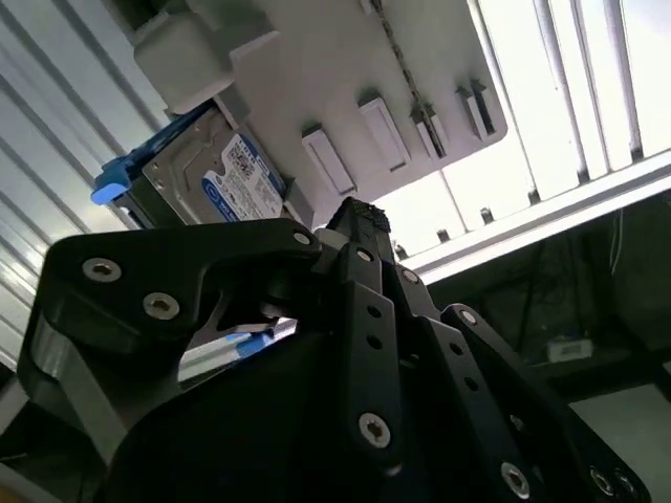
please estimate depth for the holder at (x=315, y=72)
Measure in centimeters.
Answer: Roughly 28.7 cm.
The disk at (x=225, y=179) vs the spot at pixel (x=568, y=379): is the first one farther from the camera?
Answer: Nope
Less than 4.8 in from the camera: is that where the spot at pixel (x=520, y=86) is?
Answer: Nope
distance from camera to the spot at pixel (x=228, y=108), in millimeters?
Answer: The depth is 268 mm.
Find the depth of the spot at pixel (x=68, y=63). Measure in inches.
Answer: I'd say 11.6 in.
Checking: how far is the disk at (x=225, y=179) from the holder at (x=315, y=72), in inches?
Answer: My estimate is 4.3 in.
